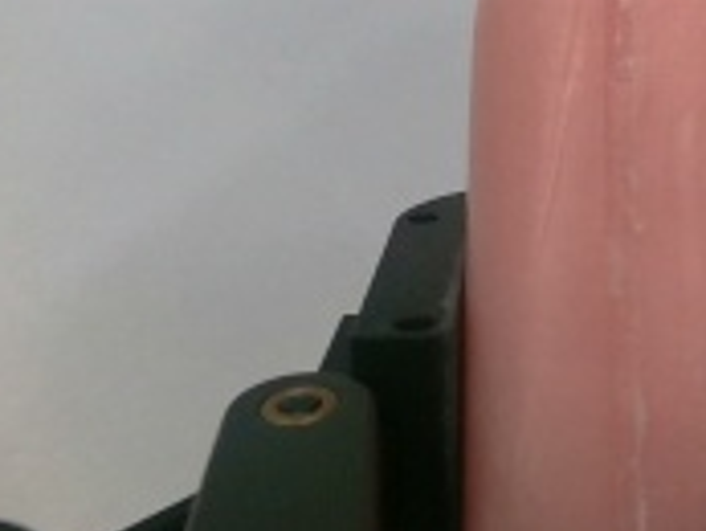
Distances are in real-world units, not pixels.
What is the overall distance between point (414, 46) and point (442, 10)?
1.2cm

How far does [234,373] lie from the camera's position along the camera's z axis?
193mm

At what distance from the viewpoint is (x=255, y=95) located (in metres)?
0.216

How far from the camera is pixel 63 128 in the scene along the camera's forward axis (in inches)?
8.70

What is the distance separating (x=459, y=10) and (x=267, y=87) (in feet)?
0.160

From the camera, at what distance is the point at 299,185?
0.205 meters

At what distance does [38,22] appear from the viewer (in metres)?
0.233

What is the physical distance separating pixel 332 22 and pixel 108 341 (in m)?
0.089

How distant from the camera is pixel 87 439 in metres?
0.193

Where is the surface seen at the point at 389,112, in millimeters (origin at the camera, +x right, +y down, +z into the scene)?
(9, -35, 208)

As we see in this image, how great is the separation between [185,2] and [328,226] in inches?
2.76

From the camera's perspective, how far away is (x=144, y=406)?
194mm

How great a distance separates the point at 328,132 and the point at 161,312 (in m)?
0.053

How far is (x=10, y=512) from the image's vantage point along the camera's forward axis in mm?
191

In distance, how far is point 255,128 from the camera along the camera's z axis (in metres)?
0.213

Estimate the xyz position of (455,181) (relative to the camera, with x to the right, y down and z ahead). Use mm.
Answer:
(23, -19, 199)

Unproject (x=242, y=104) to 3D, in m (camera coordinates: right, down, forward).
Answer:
(-0.024, -0.037, 0.216)

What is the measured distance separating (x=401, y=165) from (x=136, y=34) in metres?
0.073
